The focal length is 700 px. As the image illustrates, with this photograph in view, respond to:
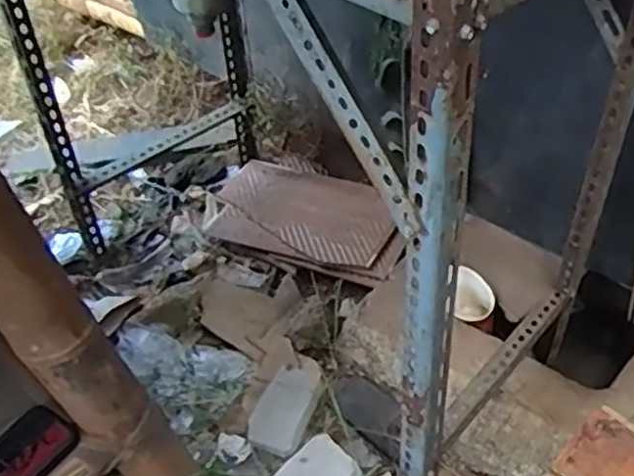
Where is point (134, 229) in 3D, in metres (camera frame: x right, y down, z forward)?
(-0.365, -0.020, 1.509)

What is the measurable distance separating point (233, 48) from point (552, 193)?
0.706 metres

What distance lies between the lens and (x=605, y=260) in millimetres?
1043

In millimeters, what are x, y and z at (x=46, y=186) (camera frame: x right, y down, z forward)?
(-590, -118, 1664)

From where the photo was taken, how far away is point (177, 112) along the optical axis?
5.961 feet

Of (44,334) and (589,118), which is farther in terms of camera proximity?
(589,118)

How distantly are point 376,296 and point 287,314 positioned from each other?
0.187 metres

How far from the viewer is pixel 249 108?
1.430 meters

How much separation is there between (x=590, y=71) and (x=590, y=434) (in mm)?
494

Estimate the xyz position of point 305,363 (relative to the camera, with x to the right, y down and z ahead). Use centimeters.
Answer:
(-1.4, 20.8, 119.5)

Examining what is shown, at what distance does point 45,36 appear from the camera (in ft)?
7.134

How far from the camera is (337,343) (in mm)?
1201

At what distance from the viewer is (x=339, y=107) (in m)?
0.599

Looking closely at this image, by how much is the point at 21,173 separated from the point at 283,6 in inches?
50.83

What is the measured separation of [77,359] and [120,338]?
481mm

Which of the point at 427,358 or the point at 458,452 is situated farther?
the point at 458,452

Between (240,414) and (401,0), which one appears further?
(240,414)

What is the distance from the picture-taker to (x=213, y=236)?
4.741 feet

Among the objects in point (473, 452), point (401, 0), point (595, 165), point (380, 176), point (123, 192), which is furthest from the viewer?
point (123, 192)

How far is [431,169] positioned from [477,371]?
53.4cm

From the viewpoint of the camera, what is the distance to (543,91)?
1.017 metres

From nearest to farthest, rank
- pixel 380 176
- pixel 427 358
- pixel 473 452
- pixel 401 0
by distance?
pixel 401 0
pixel 380 176
pixel 427 358
pixel 473 452

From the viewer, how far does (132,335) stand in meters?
1.262
